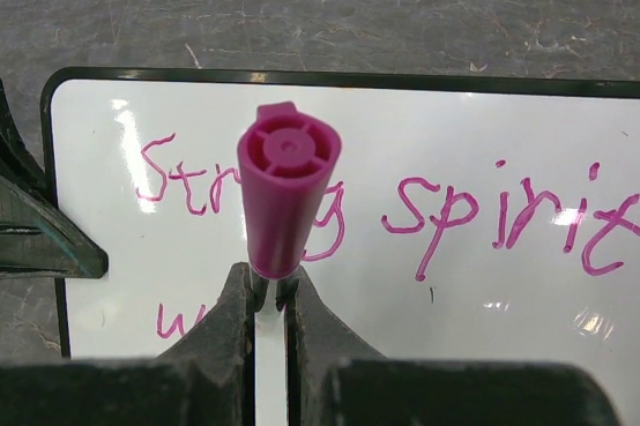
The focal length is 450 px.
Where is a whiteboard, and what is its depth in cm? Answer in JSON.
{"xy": [482, 232], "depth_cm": 17.0}
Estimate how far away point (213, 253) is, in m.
0.21
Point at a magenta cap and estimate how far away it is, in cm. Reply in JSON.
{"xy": [289, 149], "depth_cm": 5.9}
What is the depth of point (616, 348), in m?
0.16
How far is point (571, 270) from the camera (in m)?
0.16
